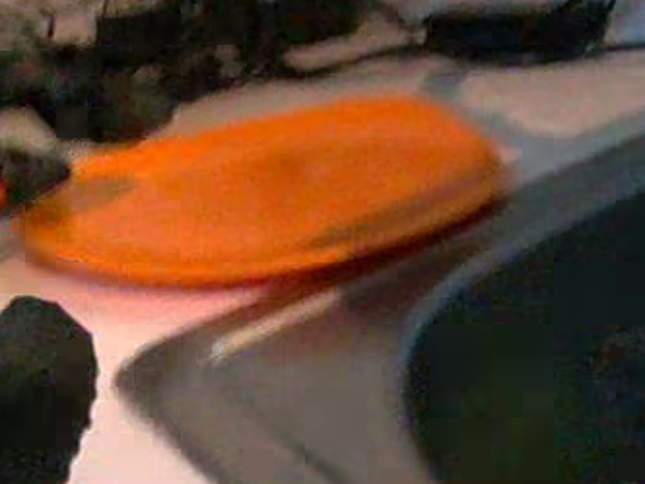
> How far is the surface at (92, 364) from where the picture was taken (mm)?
99 millimetres.
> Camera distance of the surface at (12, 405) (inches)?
3.0 inches.
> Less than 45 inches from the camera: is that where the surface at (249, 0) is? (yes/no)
Yes.
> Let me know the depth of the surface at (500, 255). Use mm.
312 millimetres.
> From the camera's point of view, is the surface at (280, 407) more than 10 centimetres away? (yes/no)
Yes.
